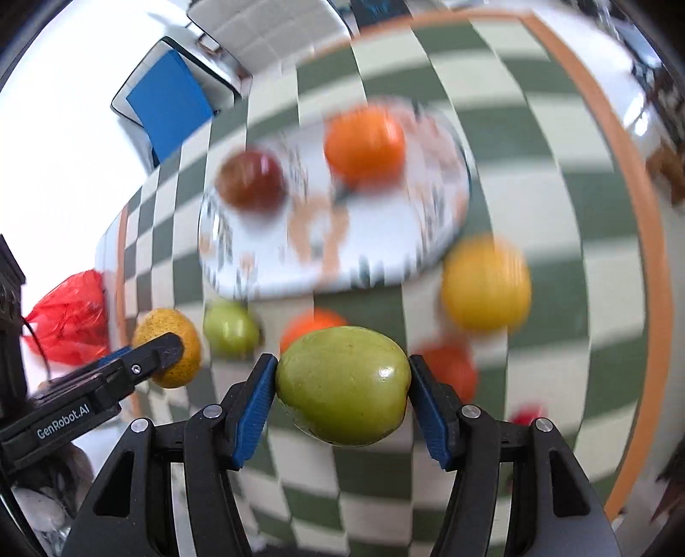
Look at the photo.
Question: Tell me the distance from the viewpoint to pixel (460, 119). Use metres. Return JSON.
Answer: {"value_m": 0.179}

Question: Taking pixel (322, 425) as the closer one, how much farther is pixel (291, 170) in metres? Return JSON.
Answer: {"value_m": 0.148}

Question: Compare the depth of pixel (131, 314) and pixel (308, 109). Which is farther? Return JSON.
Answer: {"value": "pixel (131, 314)"}

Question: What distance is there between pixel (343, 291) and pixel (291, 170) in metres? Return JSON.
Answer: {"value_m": 0.129}

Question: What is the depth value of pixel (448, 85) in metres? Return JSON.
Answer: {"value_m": 0.181}

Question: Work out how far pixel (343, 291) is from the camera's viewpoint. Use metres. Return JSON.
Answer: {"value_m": 0.220}

